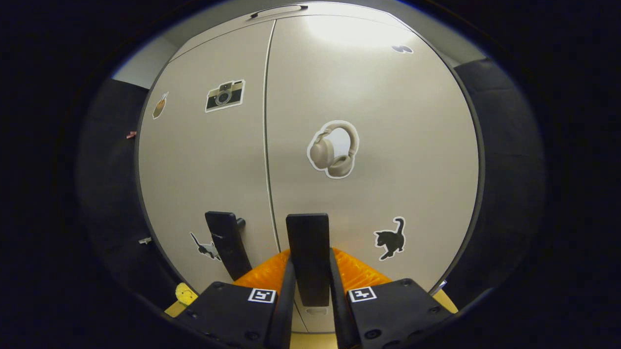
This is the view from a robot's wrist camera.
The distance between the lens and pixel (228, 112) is 13.4 cm.
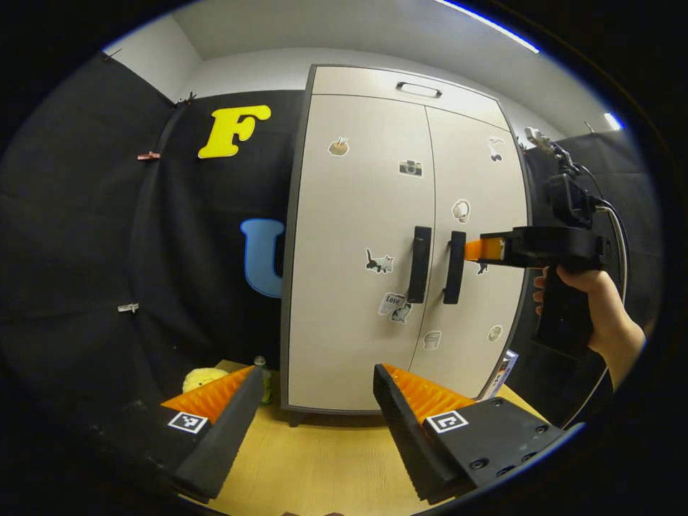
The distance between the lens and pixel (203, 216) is 74.4 cm.
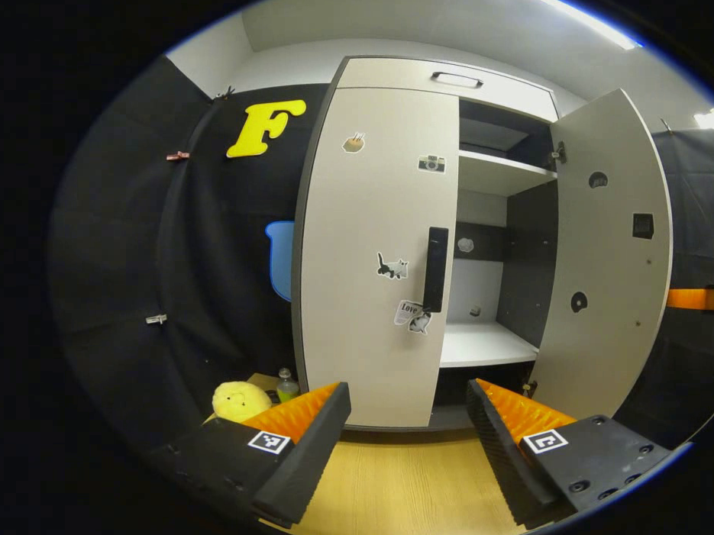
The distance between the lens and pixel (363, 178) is 39.0 cm.
